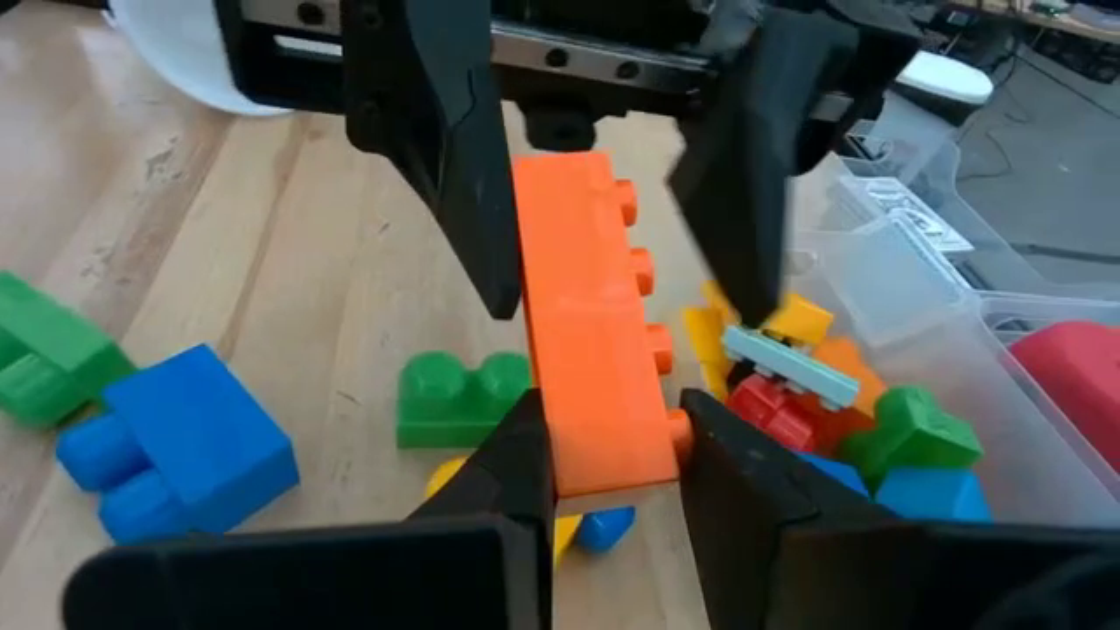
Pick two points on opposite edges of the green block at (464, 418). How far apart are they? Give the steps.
Actual size ≈ 3.6 cm
Opposite edges: (464, 368), (464, 447)
Size in pixels = 447 - 368 = 79 px
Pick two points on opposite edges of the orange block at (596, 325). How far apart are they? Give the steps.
Actual size ≈ 2.0 cm
Opposite edges: (530, 339), (643, 317)
Size in pixels = √((643 - 530)² + (339 - 317)²) = 115 px
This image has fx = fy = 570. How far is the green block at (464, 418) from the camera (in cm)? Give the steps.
Distance = focal length × actual size / size in pixels = 570 × 3.6 / 79 = 26.0 cm
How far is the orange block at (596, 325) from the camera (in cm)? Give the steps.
Distance = focal length × actual size / size in pixels = 570 × 2.0 / 115 = 9.9 cm
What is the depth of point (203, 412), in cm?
20.6
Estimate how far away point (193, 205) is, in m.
0.325
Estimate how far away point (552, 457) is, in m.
0.085
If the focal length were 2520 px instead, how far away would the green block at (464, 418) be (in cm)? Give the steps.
Distance = focal length × actual size / size in pixels = 2520 × 3.6 / 79 = 114.8 cm
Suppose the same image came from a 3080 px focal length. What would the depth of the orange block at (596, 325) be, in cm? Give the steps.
Distance = focal length × actual size / size in pixels = 3080 × 2.0 / 115 = 53.6 cm
